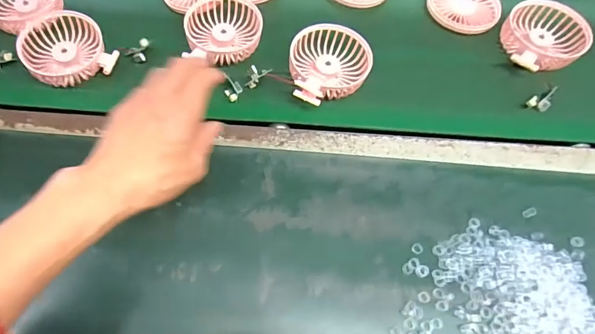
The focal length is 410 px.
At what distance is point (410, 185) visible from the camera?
42.9 centimetres

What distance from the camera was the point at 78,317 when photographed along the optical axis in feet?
1.098

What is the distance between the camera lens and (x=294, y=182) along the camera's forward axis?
411 mm

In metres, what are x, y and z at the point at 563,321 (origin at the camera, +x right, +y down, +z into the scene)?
(0.216, 0.128, 0.385)

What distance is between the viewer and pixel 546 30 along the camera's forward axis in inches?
21.53

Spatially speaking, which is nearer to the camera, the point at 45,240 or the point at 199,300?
the point at 45,240

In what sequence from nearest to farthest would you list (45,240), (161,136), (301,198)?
1. (45,240)
2. (161,136)
3. (301,198)

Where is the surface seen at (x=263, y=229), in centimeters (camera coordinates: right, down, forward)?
(-3.4, 5.8, 38.6)

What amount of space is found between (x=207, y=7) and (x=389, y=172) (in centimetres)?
28.4

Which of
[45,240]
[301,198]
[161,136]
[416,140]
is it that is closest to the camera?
[45,240]

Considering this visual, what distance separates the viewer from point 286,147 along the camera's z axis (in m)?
0.429

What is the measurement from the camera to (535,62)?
1.666 ft

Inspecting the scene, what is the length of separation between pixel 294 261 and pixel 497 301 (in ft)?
0.575

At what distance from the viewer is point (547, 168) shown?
18.21 inches

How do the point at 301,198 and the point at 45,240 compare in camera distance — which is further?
the point at 301,198

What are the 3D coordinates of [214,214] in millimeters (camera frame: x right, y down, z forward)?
(-79, 45, 382)

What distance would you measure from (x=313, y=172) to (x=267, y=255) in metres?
0.096

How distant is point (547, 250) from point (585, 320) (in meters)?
0.060

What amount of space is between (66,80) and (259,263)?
0.957 feet

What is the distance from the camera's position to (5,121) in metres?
0.388

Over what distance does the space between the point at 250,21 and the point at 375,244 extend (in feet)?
0.957

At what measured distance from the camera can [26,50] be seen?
409 millimetres

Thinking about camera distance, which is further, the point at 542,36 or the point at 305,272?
the point at 542,36
